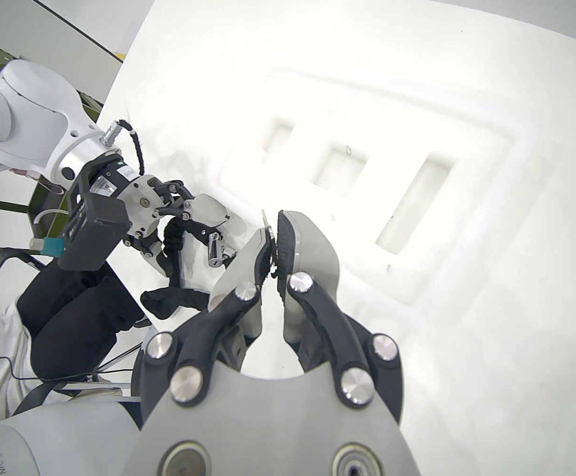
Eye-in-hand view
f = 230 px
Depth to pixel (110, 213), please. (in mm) 171
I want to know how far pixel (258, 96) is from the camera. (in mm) 284
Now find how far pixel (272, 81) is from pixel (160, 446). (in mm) 338
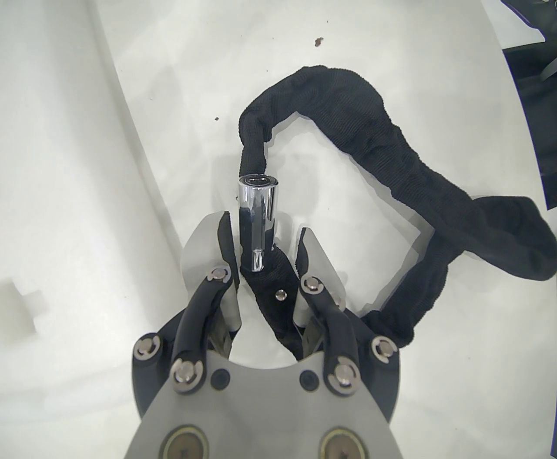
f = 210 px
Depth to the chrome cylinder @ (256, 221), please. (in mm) 99
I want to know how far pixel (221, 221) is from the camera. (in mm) 104
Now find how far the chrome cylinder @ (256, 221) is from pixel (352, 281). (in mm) 83
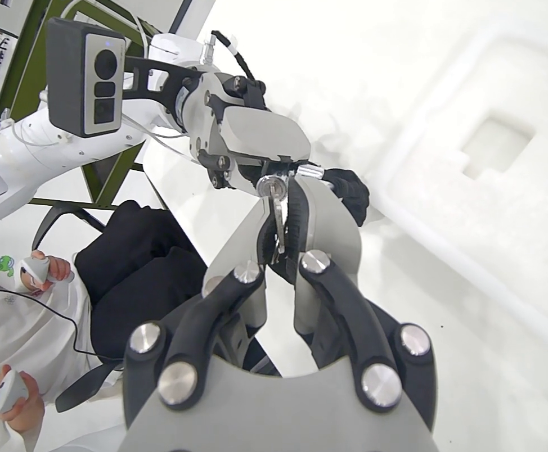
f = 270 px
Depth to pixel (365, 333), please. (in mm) 67
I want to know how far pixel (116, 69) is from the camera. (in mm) 166
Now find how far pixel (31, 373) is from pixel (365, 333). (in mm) 937
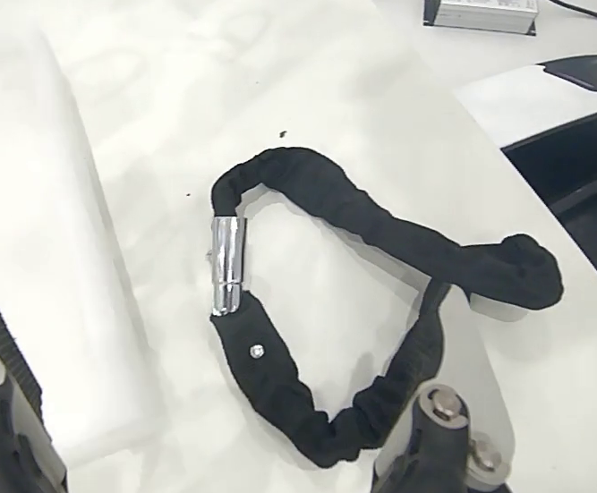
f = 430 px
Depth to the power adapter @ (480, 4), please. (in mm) 1220
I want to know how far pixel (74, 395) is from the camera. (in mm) 173
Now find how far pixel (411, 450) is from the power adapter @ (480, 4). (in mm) 1395
